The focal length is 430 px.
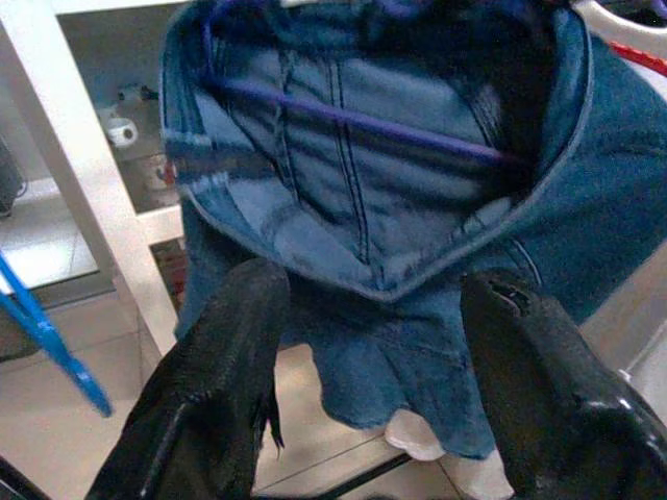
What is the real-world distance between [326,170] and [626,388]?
0.24 metres

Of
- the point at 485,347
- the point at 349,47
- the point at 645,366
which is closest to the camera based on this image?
the point at 485,347

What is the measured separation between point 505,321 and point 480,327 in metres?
0.01

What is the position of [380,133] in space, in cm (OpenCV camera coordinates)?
(2.6, -7.0, 25.9)

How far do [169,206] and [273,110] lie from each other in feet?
1.72

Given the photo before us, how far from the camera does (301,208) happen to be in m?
0.30

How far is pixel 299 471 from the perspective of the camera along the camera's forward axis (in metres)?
0.84

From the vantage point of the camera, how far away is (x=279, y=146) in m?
0.29

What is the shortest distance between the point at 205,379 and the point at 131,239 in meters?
0.74

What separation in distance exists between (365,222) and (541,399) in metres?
0.23

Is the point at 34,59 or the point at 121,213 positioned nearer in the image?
the point at 34,59

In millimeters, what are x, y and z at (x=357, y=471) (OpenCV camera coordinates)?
(40, 445, 842)

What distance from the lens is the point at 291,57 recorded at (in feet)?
0.87

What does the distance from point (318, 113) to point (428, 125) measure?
71 millimetres

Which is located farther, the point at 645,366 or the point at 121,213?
the point at 121,213

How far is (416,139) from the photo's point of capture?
0.815 feet

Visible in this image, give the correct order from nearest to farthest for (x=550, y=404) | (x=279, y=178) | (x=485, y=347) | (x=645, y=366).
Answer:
(x=550, y=404) < (x=485, y=347) < (x=279, y=178) < (x=645, y=366)

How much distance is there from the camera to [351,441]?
0.87m

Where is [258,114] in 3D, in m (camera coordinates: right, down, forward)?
(-0.053, -0.090, 0.285)

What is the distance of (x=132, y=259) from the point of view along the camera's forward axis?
0.74 metres

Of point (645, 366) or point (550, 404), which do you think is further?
point (645, 366)

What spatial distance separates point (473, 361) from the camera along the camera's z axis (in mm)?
91

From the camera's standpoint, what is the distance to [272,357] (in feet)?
0.28
